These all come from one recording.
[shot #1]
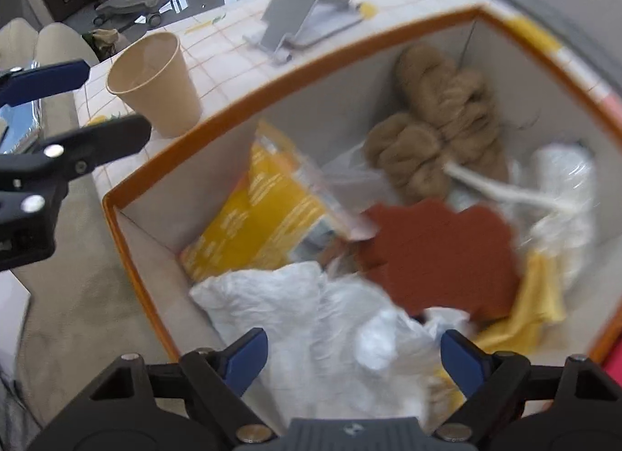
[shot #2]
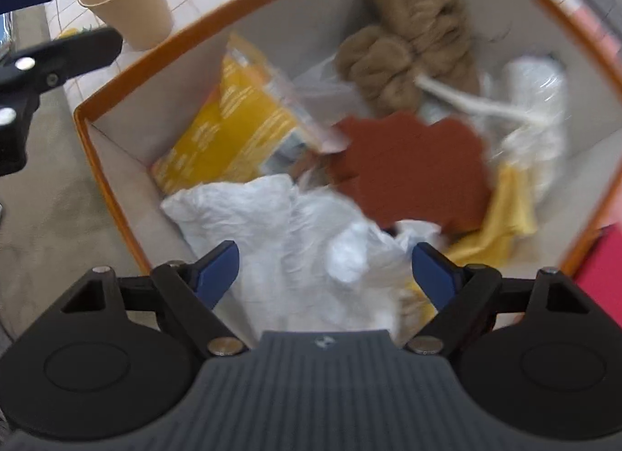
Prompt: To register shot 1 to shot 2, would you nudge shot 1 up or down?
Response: Up

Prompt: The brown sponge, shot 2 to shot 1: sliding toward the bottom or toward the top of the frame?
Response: Toward the bottom

